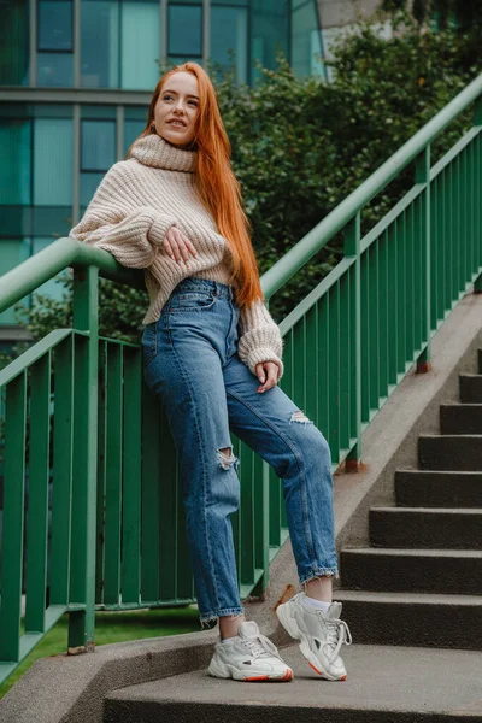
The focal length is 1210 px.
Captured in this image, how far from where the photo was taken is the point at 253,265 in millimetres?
3584

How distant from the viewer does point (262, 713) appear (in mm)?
2994

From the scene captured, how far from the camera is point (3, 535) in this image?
110 inches

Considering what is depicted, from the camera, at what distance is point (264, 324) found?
11.8ft

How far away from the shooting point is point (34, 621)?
2.95 m

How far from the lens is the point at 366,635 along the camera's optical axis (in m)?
4.01

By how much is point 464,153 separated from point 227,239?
3.01m

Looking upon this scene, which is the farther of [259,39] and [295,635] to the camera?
[259,39]

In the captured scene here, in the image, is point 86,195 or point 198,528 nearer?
point 198,528

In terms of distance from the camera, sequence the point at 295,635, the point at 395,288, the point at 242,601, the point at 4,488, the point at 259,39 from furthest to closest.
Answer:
the point at 259,39
the point at 395,288
the point at 242,601
the point at 295,635
the point at 4,488

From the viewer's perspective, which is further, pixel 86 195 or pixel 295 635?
pixel 86 195

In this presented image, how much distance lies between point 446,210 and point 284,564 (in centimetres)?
242

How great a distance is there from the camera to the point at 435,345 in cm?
580

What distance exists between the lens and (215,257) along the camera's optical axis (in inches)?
136

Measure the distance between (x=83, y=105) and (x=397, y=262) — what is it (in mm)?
17488

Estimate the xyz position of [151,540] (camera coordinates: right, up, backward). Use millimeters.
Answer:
(-261, -520, -3521)

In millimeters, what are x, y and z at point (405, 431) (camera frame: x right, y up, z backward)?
(679, -291, -5000)

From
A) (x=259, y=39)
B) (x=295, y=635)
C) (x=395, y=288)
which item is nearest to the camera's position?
(x=295, y=635)

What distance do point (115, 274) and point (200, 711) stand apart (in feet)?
3.88

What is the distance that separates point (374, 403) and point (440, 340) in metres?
1.02

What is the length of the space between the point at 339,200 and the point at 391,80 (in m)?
1.77

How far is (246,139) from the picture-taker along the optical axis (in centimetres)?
1166

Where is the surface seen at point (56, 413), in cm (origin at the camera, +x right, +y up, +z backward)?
(-48, -13, -312)
